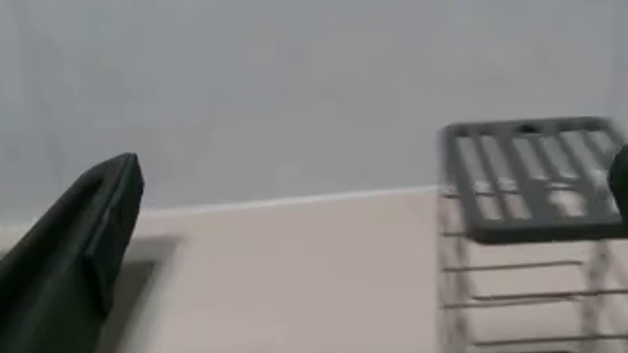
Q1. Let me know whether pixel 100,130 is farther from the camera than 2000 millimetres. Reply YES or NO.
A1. NO

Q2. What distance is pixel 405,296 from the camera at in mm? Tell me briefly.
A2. 609 millimetres, roughly.

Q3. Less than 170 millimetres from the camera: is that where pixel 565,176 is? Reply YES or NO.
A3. NO

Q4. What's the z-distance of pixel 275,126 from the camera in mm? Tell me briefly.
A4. 834 millimetres from the camera.

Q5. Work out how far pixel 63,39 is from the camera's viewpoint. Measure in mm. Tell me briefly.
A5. Close to 787 millimetres.

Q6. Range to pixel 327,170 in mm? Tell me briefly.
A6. Around 857 millimetres.

